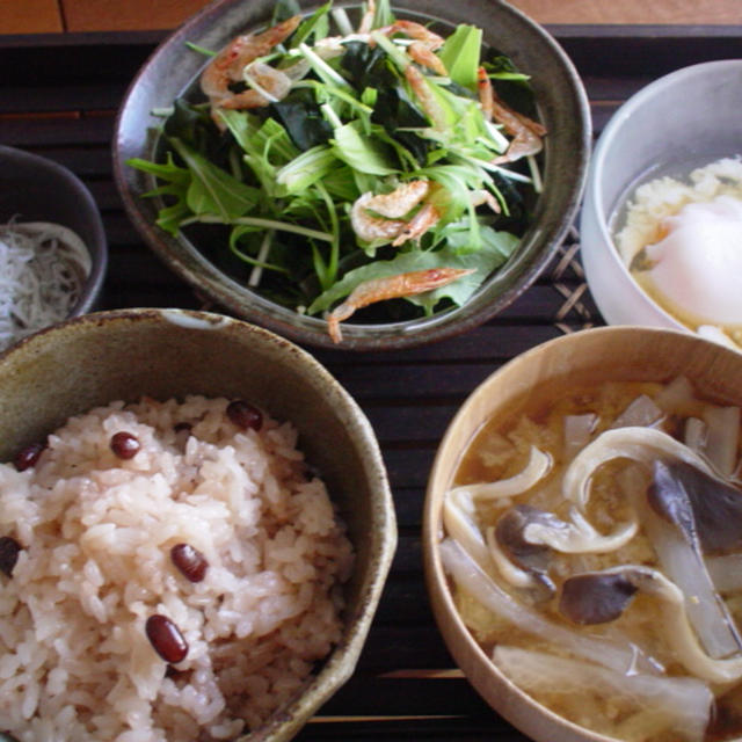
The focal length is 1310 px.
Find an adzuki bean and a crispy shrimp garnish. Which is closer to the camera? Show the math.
Adzuki bean: at (166, 638), depth ~ 28.6 cm
Crispy shrimp garnish: at (391, 292), depth ~ 34.1 cm
Compare the depths: 28.6 < 34.1
Answer: adzuki bean
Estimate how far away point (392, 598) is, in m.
0.339
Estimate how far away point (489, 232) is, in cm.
36.3
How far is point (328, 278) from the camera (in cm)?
35.1
